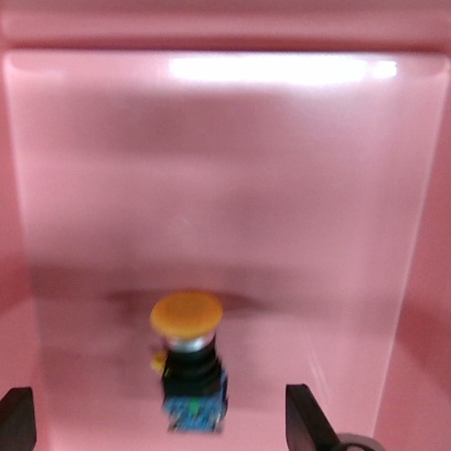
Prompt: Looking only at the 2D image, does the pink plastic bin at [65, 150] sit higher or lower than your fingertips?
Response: higher

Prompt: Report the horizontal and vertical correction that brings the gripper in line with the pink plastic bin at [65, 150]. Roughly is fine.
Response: left: 5 cm and up: 10 cm

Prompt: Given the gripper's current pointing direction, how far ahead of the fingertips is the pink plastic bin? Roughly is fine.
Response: 8 cm

